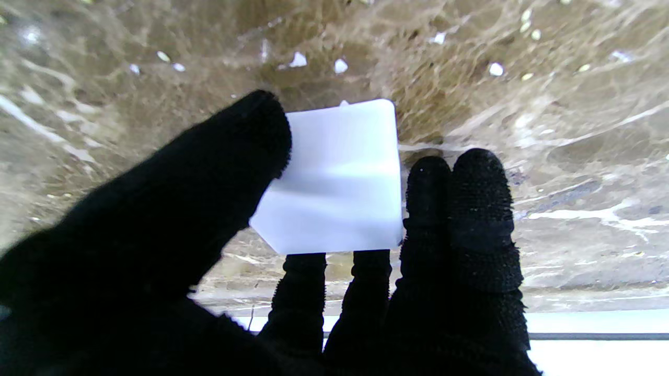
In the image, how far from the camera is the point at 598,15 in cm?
7.8

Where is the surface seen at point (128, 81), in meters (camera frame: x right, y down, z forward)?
(-0.073, -0.038, 0.098)

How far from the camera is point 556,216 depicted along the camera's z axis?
16.7cm

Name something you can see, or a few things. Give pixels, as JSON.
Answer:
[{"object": "white block", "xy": [340, 177]}]

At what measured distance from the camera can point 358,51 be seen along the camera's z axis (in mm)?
88

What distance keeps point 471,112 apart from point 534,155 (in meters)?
0.04

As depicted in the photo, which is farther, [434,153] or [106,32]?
[434,153]

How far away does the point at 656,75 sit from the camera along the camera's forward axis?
0.09 m

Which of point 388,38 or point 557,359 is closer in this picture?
point 388,38

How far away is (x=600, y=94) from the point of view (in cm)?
9.8

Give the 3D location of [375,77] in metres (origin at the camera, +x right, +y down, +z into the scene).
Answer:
(0.012, -0.038, 0.095)

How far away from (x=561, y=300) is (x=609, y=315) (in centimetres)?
7.2

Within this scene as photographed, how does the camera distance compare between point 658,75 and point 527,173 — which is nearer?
point 658,75

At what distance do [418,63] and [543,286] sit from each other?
0.29 meters

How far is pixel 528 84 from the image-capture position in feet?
0.31

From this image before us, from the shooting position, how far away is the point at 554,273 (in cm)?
24.6

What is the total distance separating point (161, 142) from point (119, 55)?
40 mm

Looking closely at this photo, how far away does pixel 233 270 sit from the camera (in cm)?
25.1
